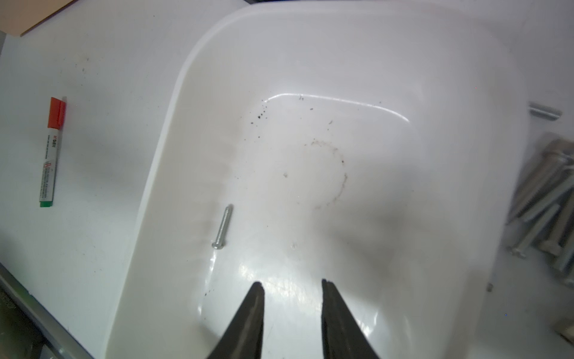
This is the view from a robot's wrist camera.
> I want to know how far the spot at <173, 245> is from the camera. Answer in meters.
0.145 meters
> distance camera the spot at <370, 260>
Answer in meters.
0.132 meters
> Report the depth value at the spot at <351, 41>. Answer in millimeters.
107 millimeters
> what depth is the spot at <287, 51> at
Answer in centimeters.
12.5 centimeters
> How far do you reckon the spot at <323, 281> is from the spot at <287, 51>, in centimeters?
14.3 centimeters
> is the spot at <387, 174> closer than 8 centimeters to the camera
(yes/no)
no
